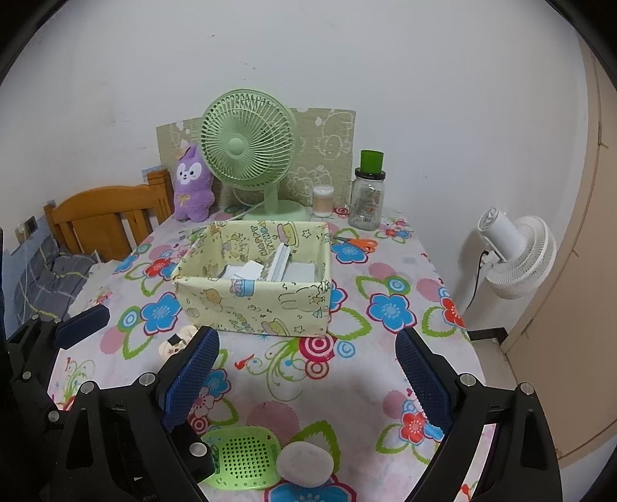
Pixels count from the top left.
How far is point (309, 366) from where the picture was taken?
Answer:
27.4 cm.
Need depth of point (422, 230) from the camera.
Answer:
70.2 cm.
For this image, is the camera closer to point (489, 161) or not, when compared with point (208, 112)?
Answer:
No.
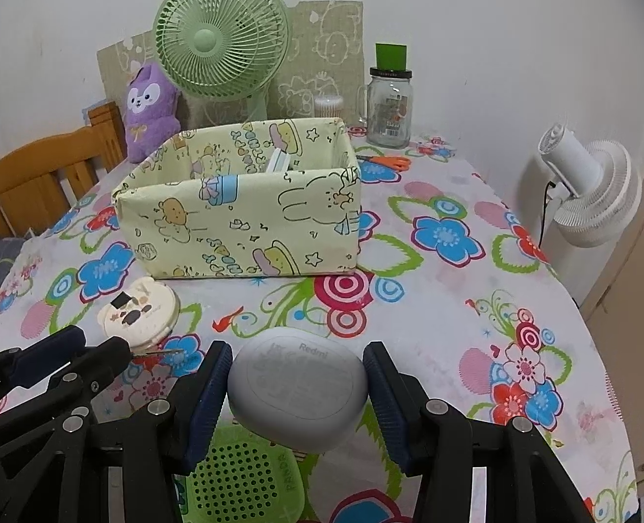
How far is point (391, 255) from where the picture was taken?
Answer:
27.8 cm.
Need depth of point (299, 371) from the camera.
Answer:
10.0 cm.
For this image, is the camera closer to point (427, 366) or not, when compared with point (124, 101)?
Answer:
Yes.
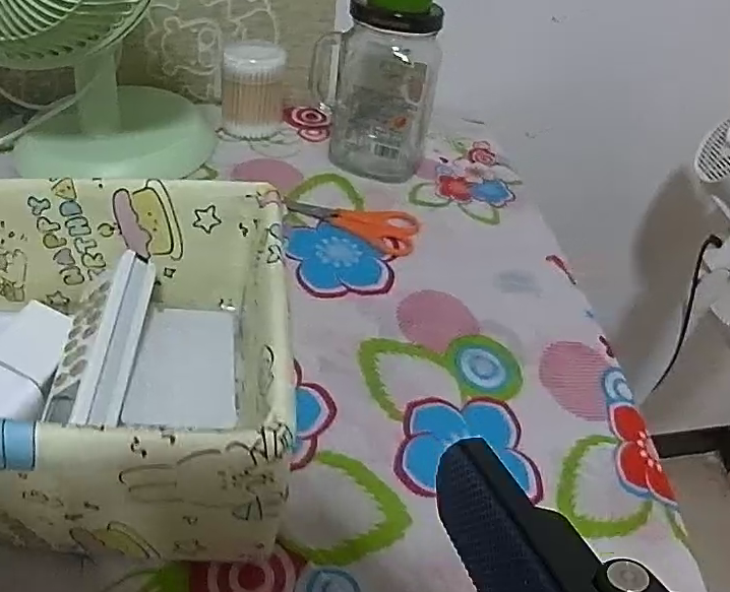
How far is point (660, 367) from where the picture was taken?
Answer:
73.9 cm.
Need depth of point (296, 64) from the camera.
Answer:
57.3 cm.
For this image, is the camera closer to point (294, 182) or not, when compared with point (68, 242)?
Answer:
No.
